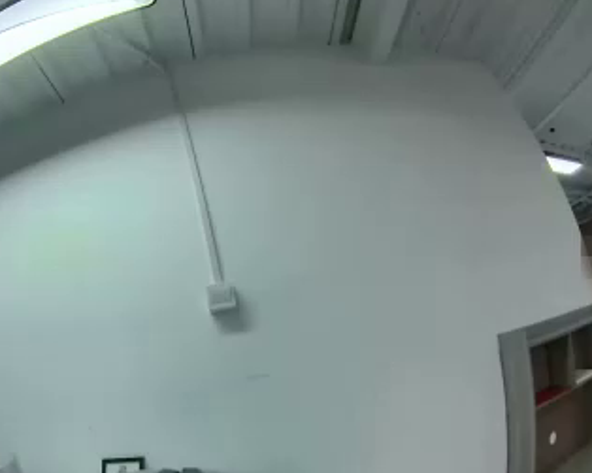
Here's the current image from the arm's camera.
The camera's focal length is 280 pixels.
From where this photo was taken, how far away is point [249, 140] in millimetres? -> 1207
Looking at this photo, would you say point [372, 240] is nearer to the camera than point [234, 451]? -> nope
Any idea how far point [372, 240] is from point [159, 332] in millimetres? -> 813
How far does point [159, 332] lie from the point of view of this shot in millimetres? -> 795
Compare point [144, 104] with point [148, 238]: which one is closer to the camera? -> point [148, 238]
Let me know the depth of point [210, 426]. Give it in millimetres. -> 701
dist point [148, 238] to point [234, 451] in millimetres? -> 788
